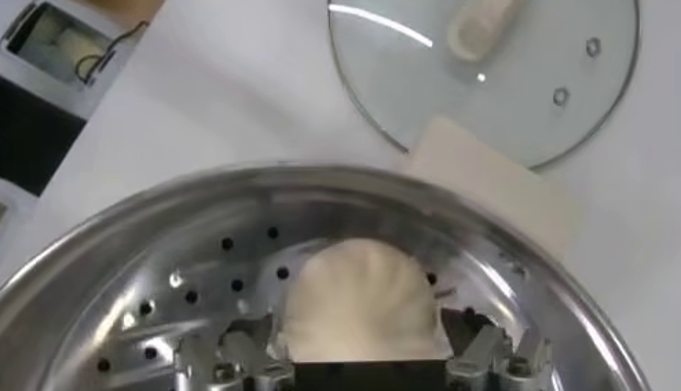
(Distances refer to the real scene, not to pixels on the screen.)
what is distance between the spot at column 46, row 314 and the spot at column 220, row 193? 0.104 metres.
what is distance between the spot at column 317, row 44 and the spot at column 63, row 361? 0.313 metres.
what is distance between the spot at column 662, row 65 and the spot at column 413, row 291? 0.363 metres.
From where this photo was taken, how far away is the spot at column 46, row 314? 0.204 metres.
